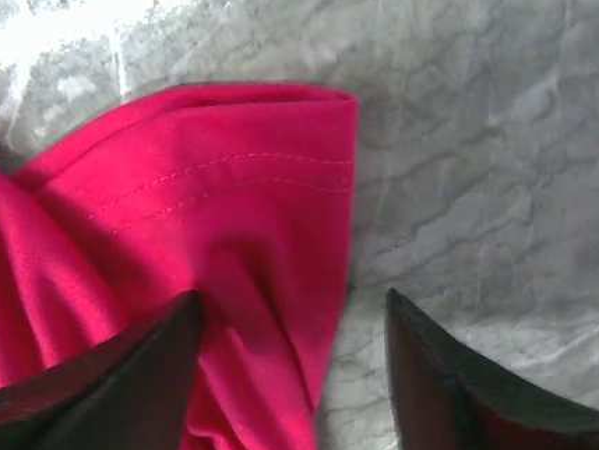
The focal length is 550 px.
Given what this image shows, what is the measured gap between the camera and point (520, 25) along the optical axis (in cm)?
11.5

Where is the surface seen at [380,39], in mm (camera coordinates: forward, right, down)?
(120, 18, -40)

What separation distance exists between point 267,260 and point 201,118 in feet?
0.123

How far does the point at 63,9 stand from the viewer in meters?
0.124

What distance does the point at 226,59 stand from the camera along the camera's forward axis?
4.92 inches

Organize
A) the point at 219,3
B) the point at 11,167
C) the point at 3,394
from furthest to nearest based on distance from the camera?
the point at 11,167 > the point at 219,3 > the point at 3,394

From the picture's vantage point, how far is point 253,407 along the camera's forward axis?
0.488ft

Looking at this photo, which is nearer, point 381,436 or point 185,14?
point 185,14

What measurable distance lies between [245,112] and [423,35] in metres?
0.042

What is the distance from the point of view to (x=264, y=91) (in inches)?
4.96

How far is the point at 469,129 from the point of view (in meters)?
0.126

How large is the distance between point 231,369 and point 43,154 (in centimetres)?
7.3

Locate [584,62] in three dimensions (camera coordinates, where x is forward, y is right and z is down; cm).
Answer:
(11.7, 6.1, -3.5)

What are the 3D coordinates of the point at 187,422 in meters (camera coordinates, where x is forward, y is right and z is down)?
(0.148, -0.030, 0.054)

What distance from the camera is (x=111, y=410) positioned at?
86 millimetres

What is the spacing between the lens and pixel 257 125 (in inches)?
4.92

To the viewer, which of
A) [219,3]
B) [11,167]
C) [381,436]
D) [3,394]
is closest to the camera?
[3,394]

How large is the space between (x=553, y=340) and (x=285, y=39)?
4.18 inches

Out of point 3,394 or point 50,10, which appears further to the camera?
point 50,10

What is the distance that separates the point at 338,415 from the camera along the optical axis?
0.552ft

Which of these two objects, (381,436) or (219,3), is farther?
(381,436)

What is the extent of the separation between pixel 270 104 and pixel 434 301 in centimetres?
6.8
